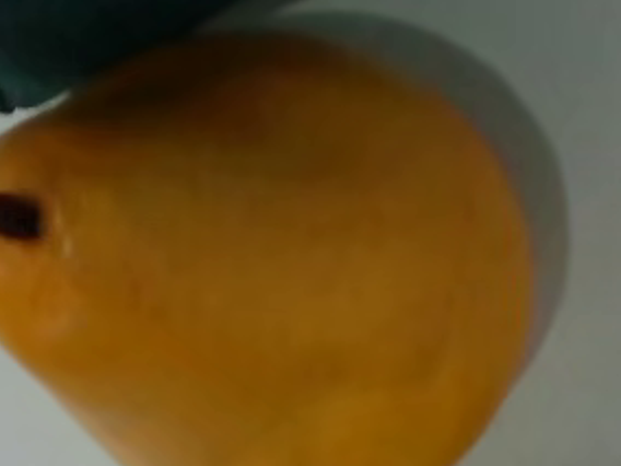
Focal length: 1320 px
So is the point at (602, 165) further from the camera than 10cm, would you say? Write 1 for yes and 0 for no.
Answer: 1
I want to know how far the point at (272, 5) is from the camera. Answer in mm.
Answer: 208mm
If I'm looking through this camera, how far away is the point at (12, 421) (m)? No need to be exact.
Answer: 0.23m
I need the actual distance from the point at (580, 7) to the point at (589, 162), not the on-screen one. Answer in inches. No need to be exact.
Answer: 1in
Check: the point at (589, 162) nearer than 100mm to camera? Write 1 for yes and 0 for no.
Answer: 0
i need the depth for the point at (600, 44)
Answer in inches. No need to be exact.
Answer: 8in
